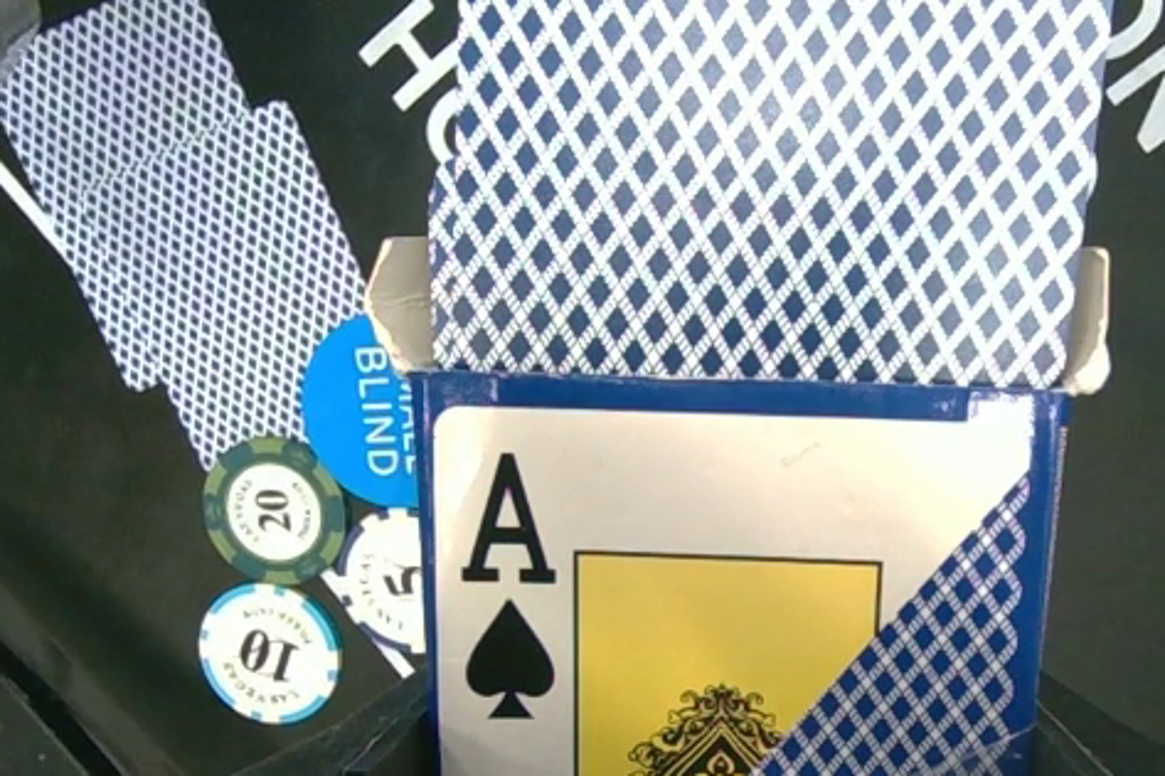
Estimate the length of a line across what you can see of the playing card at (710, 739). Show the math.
Physical size ≈ 5.9 cm
Opposite edges: (442, 739), (1008, 739)
Size in pixels = 1008 − 442 = 566 px
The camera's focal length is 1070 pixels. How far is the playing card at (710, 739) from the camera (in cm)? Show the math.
Depth = focal length × physical size ÷ size in pixels = 1070 × 5.9 ÷ 566 = 11.2 cm
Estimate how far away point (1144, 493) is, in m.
0.26
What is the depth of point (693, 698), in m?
0.11
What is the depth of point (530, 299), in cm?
10.5
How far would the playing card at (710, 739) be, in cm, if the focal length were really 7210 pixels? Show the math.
Depth = focal length × physical size ÷ size in pixels = 7210 × 5.9 ÷ 566 = 75.2 cm
